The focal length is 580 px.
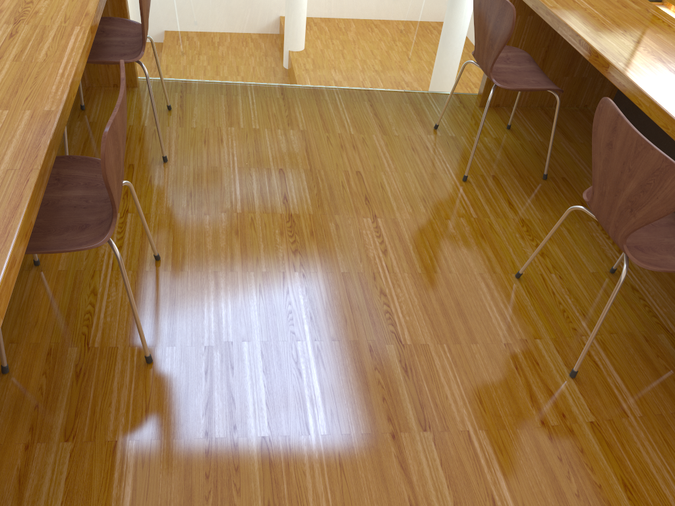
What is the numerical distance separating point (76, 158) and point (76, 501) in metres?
0.86

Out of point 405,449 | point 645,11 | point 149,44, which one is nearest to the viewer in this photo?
point 405,449

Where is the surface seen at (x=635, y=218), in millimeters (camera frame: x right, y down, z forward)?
(735, -86, 1444)

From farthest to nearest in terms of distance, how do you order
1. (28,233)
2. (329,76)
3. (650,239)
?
(329,76)
(650,239)
(28,233)

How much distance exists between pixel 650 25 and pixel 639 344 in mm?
1245

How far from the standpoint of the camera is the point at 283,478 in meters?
1.39

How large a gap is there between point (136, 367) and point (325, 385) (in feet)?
1.69

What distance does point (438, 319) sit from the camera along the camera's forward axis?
181 centimetres

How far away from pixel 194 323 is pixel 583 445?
3.67 feet

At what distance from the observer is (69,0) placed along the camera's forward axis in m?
1.85

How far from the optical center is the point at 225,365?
161 centimetres

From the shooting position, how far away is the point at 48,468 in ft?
4.43

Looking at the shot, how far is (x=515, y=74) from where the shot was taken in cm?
233

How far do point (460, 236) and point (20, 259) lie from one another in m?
1.49

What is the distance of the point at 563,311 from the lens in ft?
6.21

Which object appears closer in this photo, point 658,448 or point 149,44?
point 658,448

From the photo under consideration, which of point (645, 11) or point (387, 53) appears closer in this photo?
point (645, 11)

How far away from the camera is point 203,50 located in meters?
2.70

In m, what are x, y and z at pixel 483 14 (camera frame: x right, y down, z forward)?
(0.54, -0.88, 2.16)

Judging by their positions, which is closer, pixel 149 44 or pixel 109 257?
pixel 109 257

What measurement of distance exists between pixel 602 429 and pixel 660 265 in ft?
1.52

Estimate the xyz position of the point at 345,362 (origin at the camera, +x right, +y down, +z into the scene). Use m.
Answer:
(0.02, 0.31, 1.66)

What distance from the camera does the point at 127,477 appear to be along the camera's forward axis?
4.44 ft
